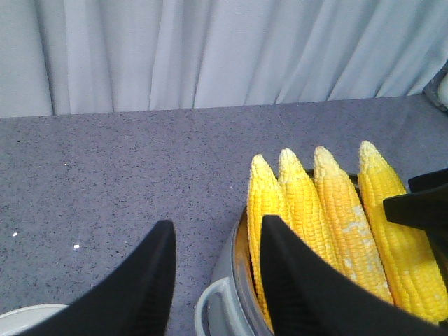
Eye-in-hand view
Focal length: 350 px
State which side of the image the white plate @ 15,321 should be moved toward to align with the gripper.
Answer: right
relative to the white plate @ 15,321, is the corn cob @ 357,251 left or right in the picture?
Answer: right
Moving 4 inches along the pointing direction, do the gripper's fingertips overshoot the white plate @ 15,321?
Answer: no
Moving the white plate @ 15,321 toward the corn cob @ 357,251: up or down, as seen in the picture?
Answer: up
